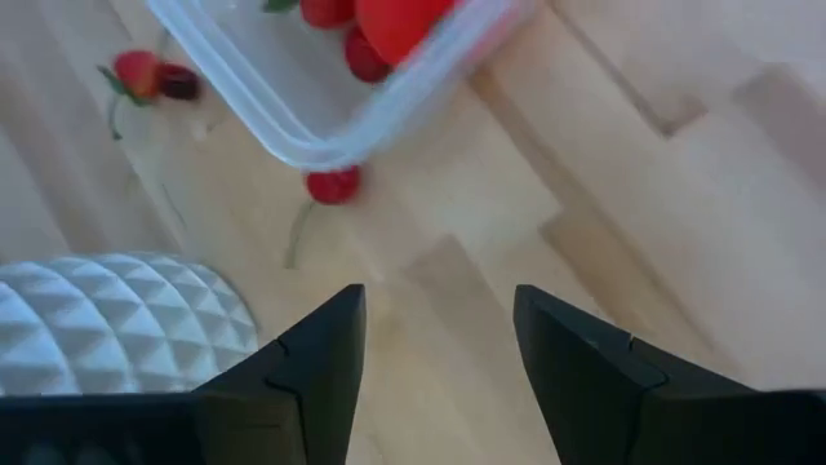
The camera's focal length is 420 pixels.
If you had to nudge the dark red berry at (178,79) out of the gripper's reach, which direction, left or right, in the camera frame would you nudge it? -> left
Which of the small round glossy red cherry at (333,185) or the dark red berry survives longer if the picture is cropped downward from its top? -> the small round glossy red cherry
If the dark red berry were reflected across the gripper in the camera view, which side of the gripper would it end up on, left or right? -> right
